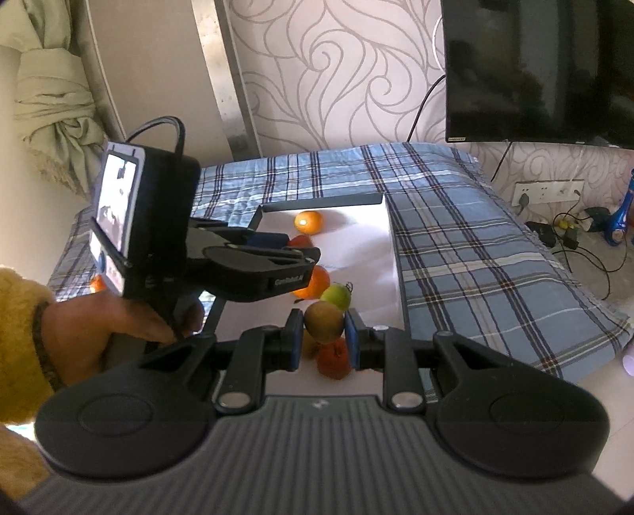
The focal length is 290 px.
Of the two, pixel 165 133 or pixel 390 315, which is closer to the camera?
pixel 390 315

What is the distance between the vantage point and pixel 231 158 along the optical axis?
66.9cm

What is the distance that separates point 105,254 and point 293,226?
0.925 ft

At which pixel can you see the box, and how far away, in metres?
[390,234], 0.326 metres

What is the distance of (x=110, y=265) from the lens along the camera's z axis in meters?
0.123

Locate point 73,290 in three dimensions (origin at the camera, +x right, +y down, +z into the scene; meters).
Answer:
(-0.443, 0.085, 0.383)

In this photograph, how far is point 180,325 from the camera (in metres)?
0.170

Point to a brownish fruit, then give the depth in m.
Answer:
(323,322), 0.127 m

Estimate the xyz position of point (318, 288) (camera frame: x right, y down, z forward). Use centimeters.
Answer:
(-0.3, 4.4, 28.3)

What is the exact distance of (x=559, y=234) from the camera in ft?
2.614

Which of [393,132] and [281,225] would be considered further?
[393,132]

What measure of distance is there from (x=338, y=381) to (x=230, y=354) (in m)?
0.166

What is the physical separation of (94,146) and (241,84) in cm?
42.1

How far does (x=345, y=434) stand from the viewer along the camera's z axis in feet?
0.151

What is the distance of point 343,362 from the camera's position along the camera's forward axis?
0.713 ft

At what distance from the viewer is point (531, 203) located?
79.3 cm

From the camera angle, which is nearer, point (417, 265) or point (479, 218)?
point (417, 265)

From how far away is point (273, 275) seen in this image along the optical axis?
6.97 inches

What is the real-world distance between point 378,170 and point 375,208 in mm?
152
